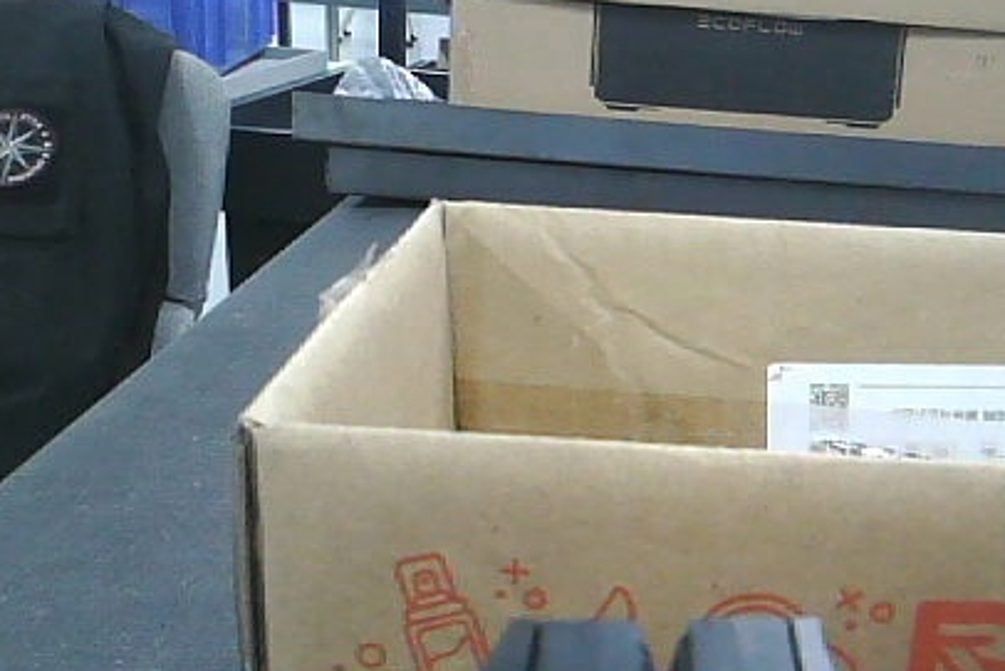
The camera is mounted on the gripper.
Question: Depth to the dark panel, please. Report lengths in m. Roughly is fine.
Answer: 0.97 m

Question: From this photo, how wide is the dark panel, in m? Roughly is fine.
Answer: 0.07 m

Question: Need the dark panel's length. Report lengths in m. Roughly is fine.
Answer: 0.25 m

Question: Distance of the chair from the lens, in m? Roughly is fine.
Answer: 1.05 m

